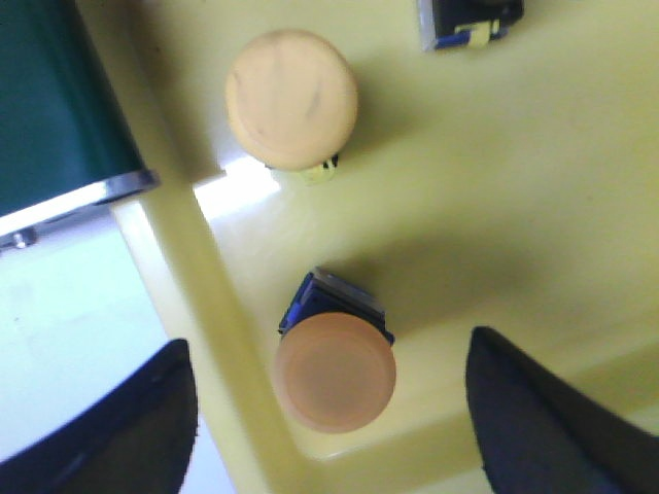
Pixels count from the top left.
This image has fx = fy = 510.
Q: Estimate depth: the spot at pixel (x=544, y=195).
A: 223mm.
Q: What distance separates the spot at pixel (x=548, y=66) from the camera?
A: 216mm.
Q: Need to know how much deeper the spot at pixel (x=650, y=411) is than the spot at pixel (x=540, y=446).
A: 129mm.
Q: Say the depth of the spot at pixel (x=165, y=392).
A: 92mm.
Q: Give the depth of the spot at pixel (x=528, y=395) relative to the camera.
A: 84mm.
Q: How long would a straight line from the spot at pixel (x=544, y=195) to the spot at pixel (x=34, y=434) be?
A: 257mm.
